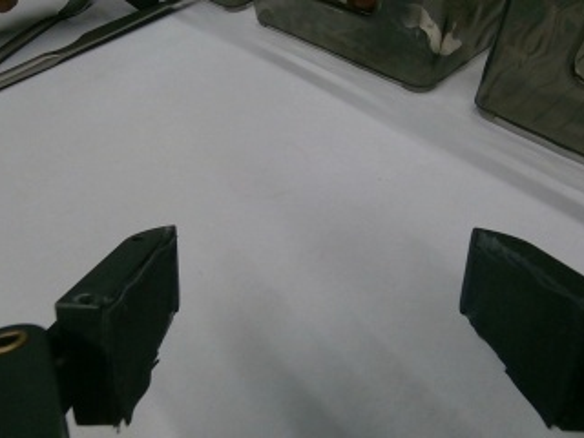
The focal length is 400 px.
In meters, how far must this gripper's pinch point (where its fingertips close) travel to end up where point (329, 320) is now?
0.04

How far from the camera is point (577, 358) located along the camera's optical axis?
0.211ft

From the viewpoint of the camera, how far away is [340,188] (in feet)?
0.58

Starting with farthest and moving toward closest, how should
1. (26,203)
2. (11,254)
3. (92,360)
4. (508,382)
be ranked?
(26,203)
(11,254)
(508,382)
(92,360)

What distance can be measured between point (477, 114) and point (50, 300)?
0.21 meters

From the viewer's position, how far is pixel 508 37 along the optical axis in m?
0.17

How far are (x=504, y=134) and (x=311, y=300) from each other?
12.3 centimetres

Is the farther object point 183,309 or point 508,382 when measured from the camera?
point 183,309

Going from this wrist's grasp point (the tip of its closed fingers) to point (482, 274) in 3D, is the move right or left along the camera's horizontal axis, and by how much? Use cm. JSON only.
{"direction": "right", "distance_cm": 3.8}

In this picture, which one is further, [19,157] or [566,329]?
[19,157]

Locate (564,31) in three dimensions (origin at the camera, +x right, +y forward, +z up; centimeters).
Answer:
(10.1, 14.9, 7.0)

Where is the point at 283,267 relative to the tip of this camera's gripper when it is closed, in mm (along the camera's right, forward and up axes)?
(-9, 41, -12)

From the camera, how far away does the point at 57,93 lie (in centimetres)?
25.8

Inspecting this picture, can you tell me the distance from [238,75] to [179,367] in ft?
0.59

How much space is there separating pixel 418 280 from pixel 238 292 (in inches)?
2.61

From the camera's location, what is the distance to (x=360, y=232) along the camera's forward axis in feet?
0.53

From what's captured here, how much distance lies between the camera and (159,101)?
0.24 meters

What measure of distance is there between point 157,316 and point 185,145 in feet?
0.47

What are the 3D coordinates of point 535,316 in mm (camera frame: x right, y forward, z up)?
(45, 74, -18)

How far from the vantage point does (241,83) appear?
0.24 metres

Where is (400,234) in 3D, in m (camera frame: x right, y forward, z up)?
(0.043, 0.158, -0.006)

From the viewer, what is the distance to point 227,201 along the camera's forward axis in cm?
17.8

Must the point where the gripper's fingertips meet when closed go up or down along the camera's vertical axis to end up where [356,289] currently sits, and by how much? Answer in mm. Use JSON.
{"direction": "down", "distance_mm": 19}

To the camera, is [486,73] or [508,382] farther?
[486,73]

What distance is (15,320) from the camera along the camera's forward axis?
150mm

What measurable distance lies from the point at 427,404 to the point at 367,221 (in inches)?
2.79

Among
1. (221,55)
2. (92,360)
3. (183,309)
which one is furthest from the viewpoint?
(221,55)
